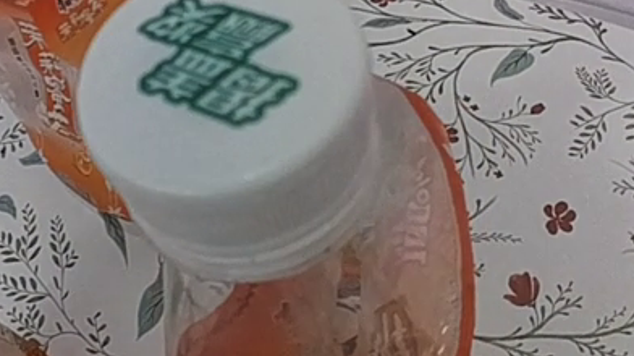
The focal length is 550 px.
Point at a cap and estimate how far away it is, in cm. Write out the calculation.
Location: (227, 110)
Edge pixels: (119, 191), (364, 42)
Apparent span = sqrt((364 - 119)^2 + (191 - 42)^2) = 287 px
True span: about 3.2 cm
Distance = focal length * true span / apparent span = 550 * 3.2 / 287 = 6.1 cm
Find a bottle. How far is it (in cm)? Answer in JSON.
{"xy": [291, 183], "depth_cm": 5.7}
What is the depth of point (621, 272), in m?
0.21
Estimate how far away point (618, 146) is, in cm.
25.0
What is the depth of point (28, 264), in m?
0.27
